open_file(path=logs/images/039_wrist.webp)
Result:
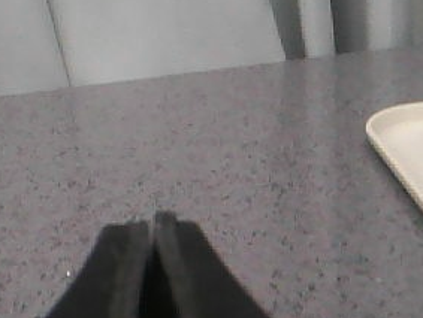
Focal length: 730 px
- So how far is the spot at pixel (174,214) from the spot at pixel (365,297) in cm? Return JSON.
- {"value_cm": 12.0}
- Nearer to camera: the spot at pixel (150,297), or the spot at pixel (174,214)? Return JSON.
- {"value": "spot at pixel (150,297)"}
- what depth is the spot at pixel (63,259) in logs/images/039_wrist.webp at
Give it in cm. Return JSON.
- {"value_cm": 35.8}
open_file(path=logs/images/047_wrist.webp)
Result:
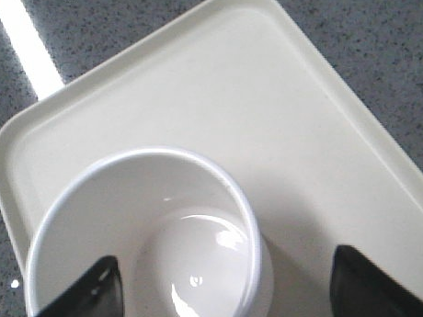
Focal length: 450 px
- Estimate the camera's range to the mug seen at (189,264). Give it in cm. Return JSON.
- {"value_cm": 25.7}
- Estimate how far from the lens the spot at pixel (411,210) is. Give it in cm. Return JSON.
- {"value_cm": 24.1}
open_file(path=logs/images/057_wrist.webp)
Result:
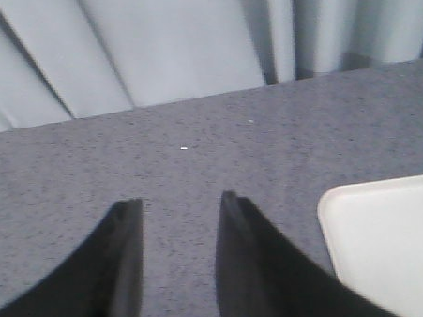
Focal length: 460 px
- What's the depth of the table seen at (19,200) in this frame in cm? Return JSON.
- {"value_cm": 58.0}
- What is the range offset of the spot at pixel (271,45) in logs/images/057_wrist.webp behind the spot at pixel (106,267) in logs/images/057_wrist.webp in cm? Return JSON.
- {"value_cm": 52.1}
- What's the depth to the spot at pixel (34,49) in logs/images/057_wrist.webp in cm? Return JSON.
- {"value_cm": 51.3}
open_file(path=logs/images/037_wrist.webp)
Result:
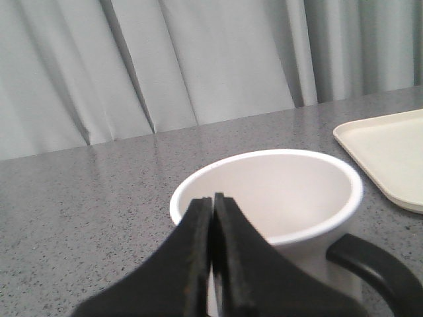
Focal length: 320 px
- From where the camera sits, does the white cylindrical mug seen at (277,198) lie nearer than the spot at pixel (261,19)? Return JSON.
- {"value": true}
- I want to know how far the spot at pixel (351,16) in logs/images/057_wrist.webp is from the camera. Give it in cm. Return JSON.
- {"value_cm": 60.7}
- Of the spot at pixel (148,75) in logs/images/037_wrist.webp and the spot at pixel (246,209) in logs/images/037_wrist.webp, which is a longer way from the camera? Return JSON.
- {"value": "spot at pixel (148,75) in logs/images/037_wrist.webp"}
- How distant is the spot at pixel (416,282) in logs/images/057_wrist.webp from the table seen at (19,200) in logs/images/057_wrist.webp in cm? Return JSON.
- {"value_cm": 45.8}
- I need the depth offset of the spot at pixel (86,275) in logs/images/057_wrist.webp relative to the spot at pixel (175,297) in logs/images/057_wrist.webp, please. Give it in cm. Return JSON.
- {"value_cm": -41.0}
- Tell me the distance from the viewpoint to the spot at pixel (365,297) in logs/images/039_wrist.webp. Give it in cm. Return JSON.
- {"value_cm": 30.7}
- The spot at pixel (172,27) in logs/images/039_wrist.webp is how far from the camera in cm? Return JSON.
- {"value_cm": 62.0}
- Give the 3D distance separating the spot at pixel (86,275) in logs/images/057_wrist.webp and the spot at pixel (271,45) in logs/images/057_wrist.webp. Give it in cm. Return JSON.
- {"value_cm": 56.0}
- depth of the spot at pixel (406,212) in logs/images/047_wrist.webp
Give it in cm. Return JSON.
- {"value_cm": 24.1}
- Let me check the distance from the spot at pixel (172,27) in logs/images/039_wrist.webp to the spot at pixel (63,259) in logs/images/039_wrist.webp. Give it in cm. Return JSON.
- {"value_cm": 31.0}
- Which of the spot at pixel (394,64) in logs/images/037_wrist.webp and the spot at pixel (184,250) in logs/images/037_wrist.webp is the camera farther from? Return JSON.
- {"value": "spot at pixel (394,64) in logs/images/037_wrist.webp"}
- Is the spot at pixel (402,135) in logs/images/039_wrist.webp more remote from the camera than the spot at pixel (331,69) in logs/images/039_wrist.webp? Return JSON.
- {"value": false}
